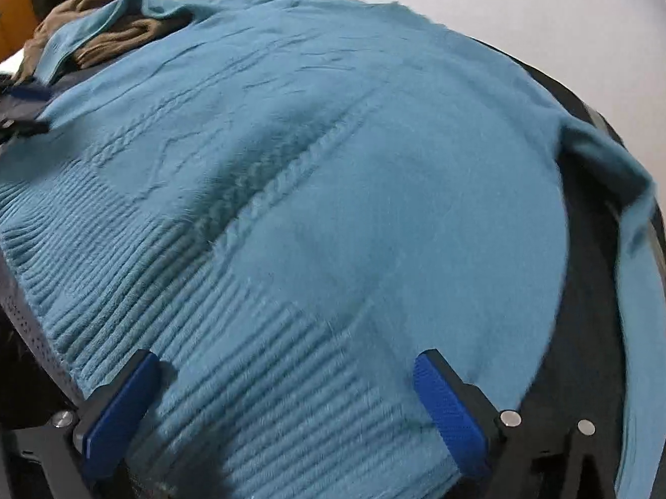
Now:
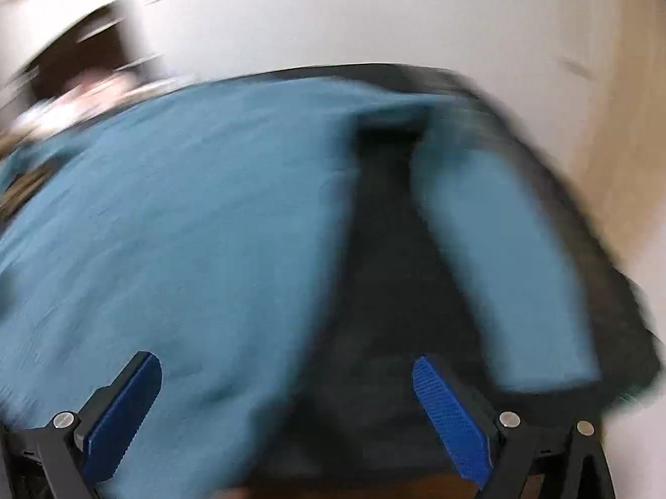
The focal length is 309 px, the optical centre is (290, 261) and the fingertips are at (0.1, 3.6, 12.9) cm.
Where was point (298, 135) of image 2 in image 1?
[504, 111]
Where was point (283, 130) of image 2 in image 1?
[487, 95]
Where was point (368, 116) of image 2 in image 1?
[572, 133]
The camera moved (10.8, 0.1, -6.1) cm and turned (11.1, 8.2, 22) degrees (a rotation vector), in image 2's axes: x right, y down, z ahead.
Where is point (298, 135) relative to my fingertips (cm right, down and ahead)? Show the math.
Same point in image 1: (504, 111)
Lens distortion: too large to triangulate
Depth by eye ≈ 30.3 cm
Right of the camera ≈ 0.9 cm
Down from the camera ≈ -13.2 cm
Offset = (right, down, depth) − fingertips = (0.9, -13.2, 30.3) − (0.1, 3.6, 12.9) = (0.8, -16.8, 17.4) cm
Would closing now pinch that exact spot? no
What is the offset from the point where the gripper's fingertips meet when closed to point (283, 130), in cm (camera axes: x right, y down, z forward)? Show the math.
Same point in image 1: (487, 95)
Lens distortion: too large to triangulate
Depth by eye ≈ 31.2 cm
Right of the camera ≈ -0.8 cm
Down from the camera ≈ -14.2 cm
Offset = (right, down, depth) − fingertips = (-0.8, -14.2, 31.2) − (0.1, 3.6, 12.9) = (-0.9, -17.8, 18.3) cm
Would closing now pinch that exact spot? no
